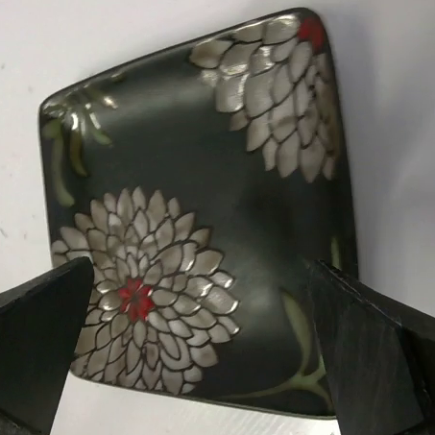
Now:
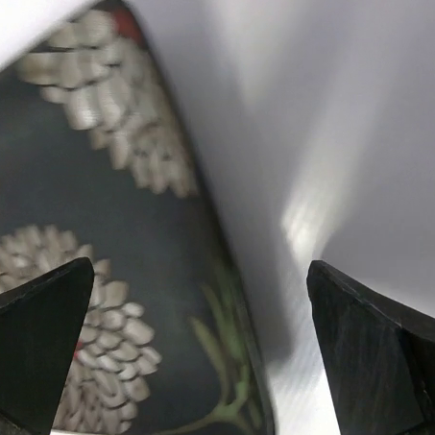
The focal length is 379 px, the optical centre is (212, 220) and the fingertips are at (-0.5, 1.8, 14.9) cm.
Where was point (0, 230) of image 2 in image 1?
[105, 188]
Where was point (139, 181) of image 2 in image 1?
[269, 163]
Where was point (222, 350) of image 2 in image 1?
[309, 327]
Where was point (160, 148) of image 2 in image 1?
[300, 137]
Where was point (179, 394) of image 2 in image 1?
[255, 362]
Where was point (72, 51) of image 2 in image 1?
[251, 45]
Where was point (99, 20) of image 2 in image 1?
[290, 22]
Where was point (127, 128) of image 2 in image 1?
[272, 117]
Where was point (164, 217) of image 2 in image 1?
[284, 198]
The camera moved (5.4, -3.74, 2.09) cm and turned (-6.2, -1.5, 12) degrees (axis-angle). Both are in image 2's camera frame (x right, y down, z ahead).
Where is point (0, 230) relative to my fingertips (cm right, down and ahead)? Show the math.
Match in image 1: (105, 188)
Lens distortion: small
With the camera's turn undone = (105, 188) rotated by (6.2, 1.5, -12) degrees = (106, 169)
Disparity in x = 106 - 0 = 106 px
Pixels from centre = 106 - 212 = -106 px
Depth = (focal length * move right - pixels from centre * move ahead) / disparity = (379 * 5.4 - (-106) * 2.09) / 106 = (2046.6 - (-221.54)) / 106 = 2268.14 / 106 = 21.4 cm
Right of the camera = (x - centre x) * depth / focal length = (0 - 212) * 21.4 / 379 = -12.0 cm
Down from the camera = (y - centre y) * depth / focal length = (230 - 220) * 21.4 / 379 = 0.6 cm
From the fingertips = (right, down, depth) - fingertips = (-12.0, 0.6, 21.4) - (-0.5, 1.8, 14.9) = (-11.5, -1.2, 6.5) cm
Between the fingers? no
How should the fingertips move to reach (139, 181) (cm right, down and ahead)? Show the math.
Match in image 1: (269, 163)
Lens distortion: small
With the camera's turn undone = (269, 163) rotated by (6.2, 1.5, -12) degrees = (263, 108)
Disparity in x = 263 - 139 = 124 px
Pixels from centre = 263 - 212 = 51 px
Depth = (focal length * move right - pixels from centre * move ahead) / disparity = (379 * 5.4 - 51 * 2.09) / 124 = (2046.6 - 106.59) / 124 = 1940.01 / 124 = 15.6 cm
Right of the camera = (x - centre x) * depth / focal length = (139 - 212) * 15.6 / 379 = -3.0 cm
Down from the camera = (y - centre y) * depth / focal length = (181 - 220) * 15.6 / 379 = -1.6 cm
From the fingertips = (right, down, depth) - fingertips = (-3.0, -1.6, 15.6) - (-0.5, 1.8, 14.9) = (-2.5, -3.4, 0.7) cm
Between the fingers? no
